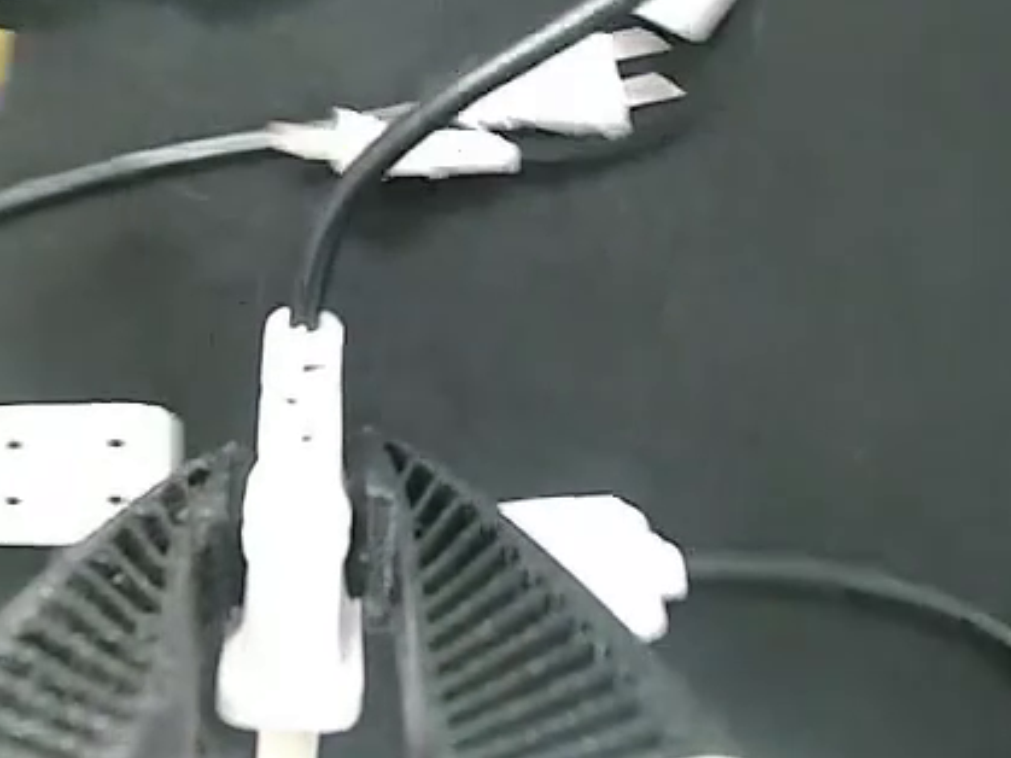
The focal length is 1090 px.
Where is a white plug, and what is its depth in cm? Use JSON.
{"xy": [25, 474], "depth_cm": 23.4}
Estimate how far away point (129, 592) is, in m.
0.105
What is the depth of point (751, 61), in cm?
27.5
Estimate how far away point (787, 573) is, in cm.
24.1
